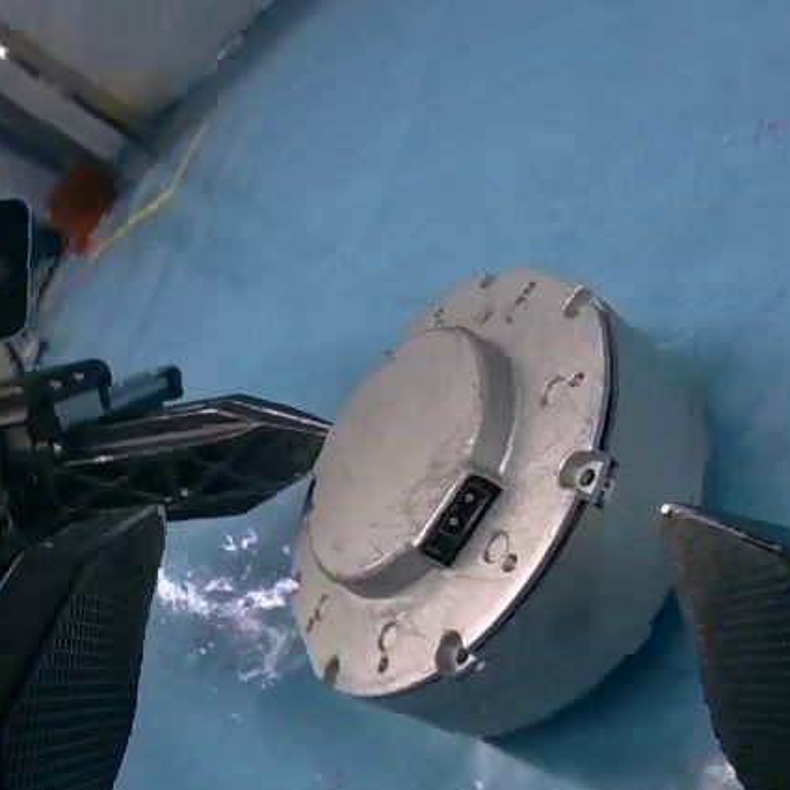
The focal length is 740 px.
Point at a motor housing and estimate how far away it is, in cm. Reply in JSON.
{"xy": [616, 556], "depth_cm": 11.9}
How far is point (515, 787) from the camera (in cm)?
14.7
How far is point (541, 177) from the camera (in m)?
0.23
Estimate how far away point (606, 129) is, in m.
0.22
